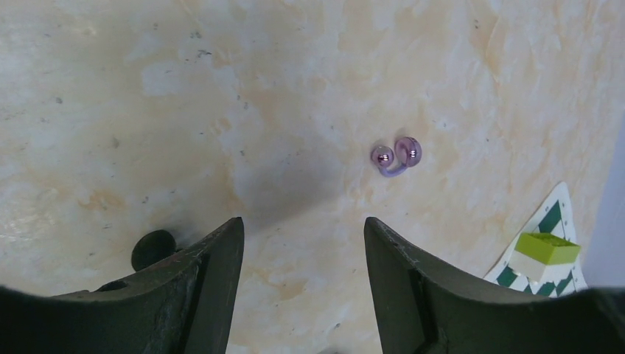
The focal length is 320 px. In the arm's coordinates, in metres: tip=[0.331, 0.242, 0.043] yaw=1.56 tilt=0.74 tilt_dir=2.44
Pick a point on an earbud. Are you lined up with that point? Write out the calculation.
Earbud: pixel (407, 145)
Where the gripper would land if lowered straight down: (279, 203)
Gap right in the picture ≈ 0.078 m
Gap up in the picture ≈ 0.027 m
Picture right, in the arm's axes = (cos(yaw), sin(yaw)) = (cos(1.56), sin(1.56)) = (0.011, 1.000)
Picture up, in the arm's axes = (-sin(yaw), cos(yaw)) = (-1.000, 0.011)
Move = gap right × picture right + gap up × picture up = 0.078 × (0.011, 1.000) + 0.027 × (-1.000, 0.011) = (-0.026, 0.078) m
Goal = tip + move = (0.331, 0.242) + (-0.026, 0.078) = (0.305, 0.320) m
Length of the move = √((-0.026)² + 0.078²) = 0.082 m
Lined up (within 0.02 m)? 0.082 ≥ 0.02, so no
